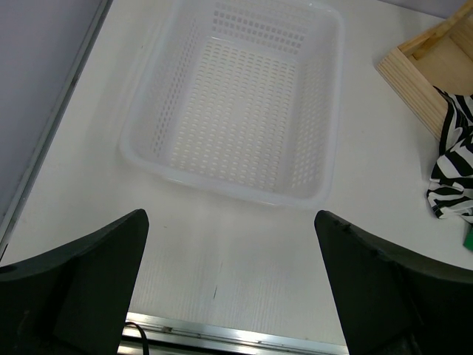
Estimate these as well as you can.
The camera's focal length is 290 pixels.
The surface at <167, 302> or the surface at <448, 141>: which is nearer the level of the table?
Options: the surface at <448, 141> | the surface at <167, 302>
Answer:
the surface at <167, 302>
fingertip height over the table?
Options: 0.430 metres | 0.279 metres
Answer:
0.279 metres
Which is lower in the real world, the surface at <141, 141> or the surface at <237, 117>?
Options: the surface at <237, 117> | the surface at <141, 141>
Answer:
the surface at <237, 117>
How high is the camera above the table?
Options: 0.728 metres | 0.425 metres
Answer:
0.425 metres
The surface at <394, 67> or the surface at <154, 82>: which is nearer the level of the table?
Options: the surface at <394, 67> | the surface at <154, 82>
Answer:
the surface at <394, 67>
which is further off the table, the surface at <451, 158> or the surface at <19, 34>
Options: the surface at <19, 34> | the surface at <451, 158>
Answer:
the surface at <19, 34>
